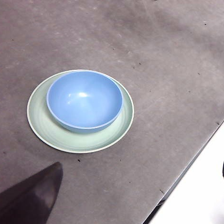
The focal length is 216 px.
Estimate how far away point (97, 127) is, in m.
0.386
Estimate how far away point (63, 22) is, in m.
0.601
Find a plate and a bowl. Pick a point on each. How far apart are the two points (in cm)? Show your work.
Plate: pixel (49, 129), depth ≈ 40.6 cm
Bowl: pixel (83, 100), depth ≈ 45.6 cm
Difference across the image ≈ 7.6 cm
Depth difference = 45.6 - 40.6 = 5.0 cm
Distance = √(difference across the image² + depth difference²) = √(7.6² + 5.0²) = 9.1 cm
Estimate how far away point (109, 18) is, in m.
0.659
